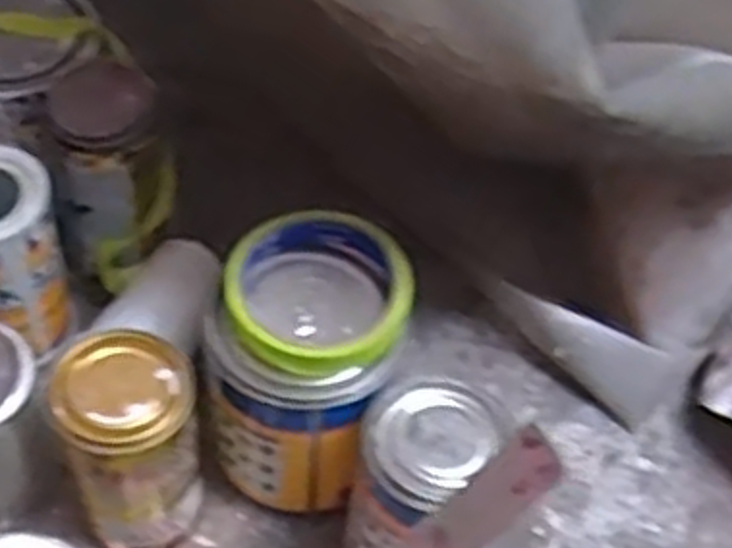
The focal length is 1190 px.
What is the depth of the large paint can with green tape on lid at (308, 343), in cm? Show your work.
Edges: (346, 213), (258, 505)
Real size ≈ 16.7 cm
Size in the image = √((346 − 258)² + (505 − 213)²) = 305 px
Depth = focal length × real size / size in the image = 1190 × 16.7 / 305 = 65.2 cm
